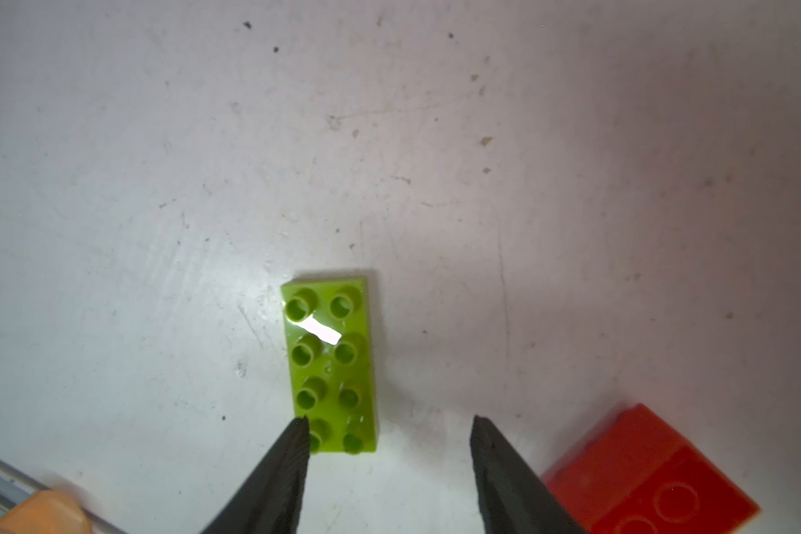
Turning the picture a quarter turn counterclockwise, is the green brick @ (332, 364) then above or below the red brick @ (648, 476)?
Below

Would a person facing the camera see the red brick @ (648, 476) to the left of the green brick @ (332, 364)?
Yes

